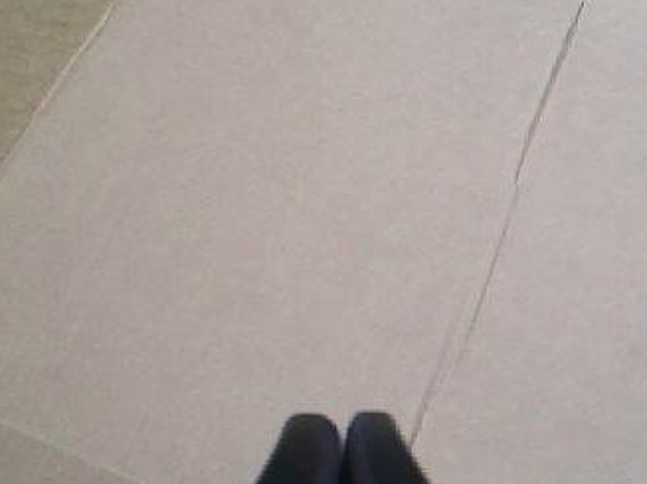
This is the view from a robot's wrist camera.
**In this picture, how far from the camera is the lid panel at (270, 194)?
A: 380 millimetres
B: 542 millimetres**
A: 380 millimetres

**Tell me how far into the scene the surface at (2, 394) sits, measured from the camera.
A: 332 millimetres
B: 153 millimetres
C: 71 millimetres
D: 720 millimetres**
A: 332 millimetres

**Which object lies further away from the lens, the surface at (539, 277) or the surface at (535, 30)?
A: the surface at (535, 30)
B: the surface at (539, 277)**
A: the surface at (535, 30)

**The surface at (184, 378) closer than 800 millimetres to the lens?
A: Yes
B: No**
A: Yes

